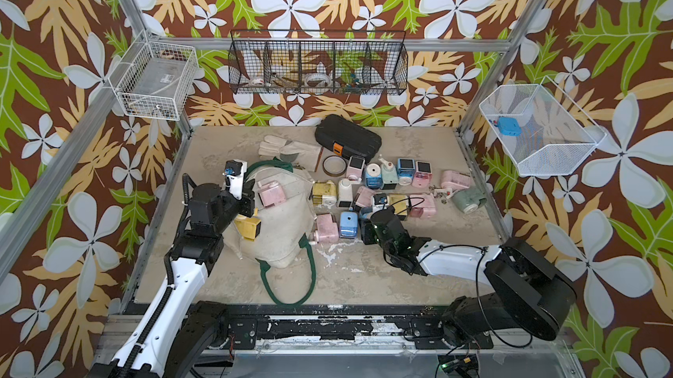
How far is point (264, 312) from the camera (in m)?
0.805
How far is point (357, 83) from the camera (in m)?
0.992
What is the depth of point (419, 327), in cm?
76.3
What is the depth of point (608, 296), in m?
0.647
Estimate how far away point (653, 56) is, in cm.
56.9
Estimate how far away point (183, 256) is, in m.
0.546
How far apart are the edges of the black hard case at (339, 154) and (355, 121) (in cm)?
18.2
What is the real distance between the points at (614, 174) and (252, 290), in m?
0.927
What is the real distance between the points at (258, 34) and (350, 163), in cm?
53.2
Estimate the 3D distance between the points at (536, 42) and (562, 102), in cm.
22.9
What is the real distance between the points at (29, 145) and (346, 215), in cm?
76.1
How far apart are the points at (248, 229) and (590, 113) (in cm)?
93.8
